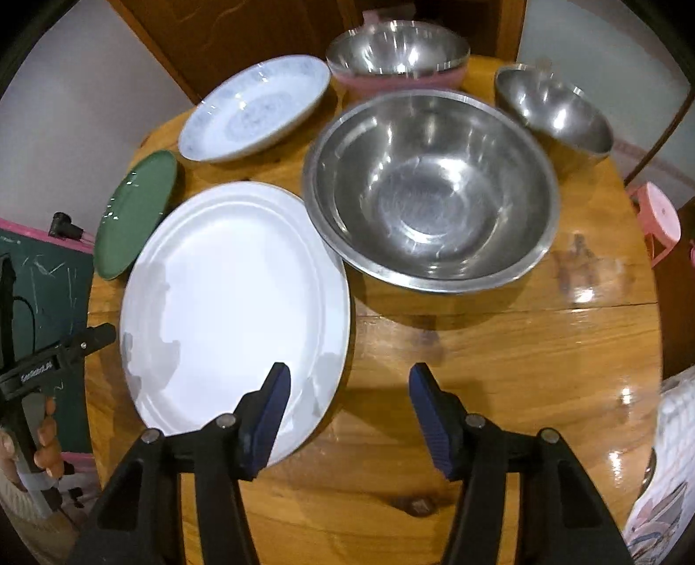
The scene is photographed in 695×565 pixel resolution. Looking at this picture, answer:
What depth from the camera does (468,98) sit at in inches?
5.70

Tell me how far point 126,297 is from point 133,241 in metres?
0.082

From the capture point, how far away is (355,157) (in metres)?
0.177

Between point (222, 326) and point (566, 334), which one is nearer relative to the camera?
point (566, 334)

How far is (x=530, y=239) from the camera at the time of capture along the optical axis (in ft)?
0.386

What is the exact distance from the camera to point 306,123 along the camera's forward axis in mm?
237

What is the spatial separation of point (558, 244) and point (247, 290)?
0.800ft

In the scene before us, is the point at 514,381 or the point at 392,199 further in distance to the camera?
the point at 392,199

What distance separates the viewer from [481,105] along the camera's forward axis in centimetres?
14.2

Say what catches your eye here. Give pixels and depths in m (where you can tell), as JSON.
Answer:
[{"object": "big steel bowl", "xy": [432, 193], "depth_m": 0.181}, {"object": "pink stool", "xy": [657, 215]}, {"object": "small steel bowl", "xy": [556, 114]}]

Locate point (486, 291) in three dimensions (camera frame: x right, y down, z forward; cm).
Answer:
(9.3, 0.5, 16.3)

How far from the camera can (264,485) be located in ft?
0.501

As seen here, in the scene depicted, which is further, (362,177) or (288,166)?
(288,166)

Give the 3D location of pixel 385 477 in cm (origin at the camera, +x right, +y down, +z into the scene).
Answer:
(2.5, 12.7, 14.2)

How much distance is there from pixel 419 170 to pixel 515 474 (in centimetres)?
23.2

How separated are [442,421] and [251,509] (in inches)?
7.56

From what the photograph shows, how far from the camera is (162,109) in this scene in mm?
850

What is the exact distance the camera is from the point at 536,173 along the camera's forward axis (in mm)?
124
